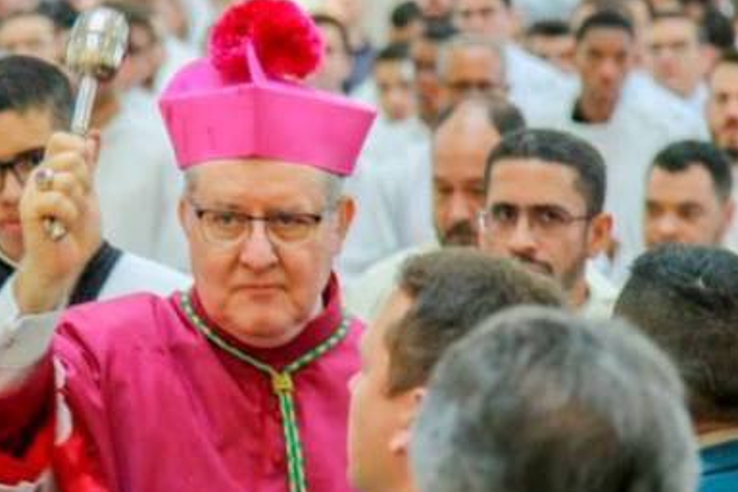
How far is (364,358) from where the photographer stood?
341cm

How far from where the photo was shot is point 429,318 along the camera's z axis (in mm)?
3307

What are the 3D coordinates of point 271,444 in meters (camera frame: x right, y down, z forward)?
(-0.15, 0.31, 4.29)

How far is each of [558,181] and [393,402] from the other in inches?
107

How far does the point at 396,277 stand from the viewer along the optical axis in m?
3.50

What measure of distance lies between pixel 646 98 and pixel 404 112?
4.90 ft

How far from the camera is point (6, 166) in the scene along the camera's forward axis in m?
5.25

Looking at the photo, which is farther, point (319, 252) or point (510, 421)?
point (319, 252)

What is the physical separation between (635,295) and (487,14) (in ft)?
31.2

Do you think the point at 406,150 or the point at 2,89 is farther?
the point at 406,150

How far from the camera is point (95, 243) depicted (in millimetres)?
3855

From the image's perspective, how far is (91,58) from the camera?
390 cm

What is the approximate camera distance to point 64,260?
383 cm

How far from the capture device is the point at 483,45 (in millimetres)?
9652

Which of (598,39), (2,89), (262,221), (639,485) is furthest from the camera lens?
(598,39)

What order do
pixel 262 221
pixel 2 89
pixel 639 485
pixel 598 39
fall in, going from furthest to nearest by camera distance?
pixel 598 39
pixel 2 89
pixel 262 221
pixel 639 485

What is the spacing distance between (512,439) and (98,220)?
1.54 metres

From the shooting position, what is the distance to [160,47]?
36.7 feet

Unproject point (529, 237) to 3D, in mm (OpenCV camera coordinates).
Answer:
(340, -18, 5865)

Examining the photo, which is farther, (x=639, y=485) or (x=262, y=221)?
(x=262, y=221)

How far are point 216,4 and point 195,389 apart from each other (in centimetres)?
1535

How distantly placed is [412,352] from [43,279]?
751mm

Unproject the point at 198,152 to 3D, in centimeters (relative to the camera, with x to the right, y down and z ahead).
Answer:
(-27, -15, 434)
